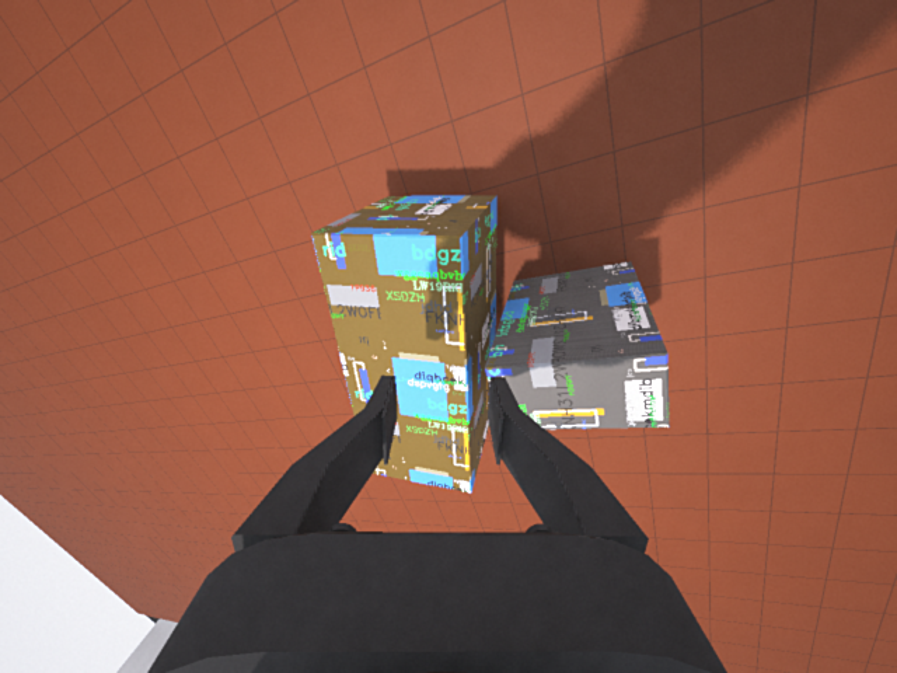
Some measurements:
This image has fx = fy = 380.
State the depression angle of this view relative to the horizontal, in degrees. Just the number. 56
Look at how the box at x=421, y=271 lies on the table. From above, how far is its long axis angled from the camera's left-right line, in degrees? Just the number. 87
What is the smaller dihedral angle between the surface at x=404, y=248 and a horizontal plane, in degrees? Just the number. 0
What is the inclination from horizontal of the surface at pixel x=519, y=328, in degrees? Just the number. 90
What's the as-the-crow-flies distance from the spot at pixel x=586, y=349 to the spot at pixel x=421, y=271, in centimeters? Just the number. 7.8
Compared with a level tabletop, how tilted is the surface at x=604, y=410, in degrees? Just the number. 0
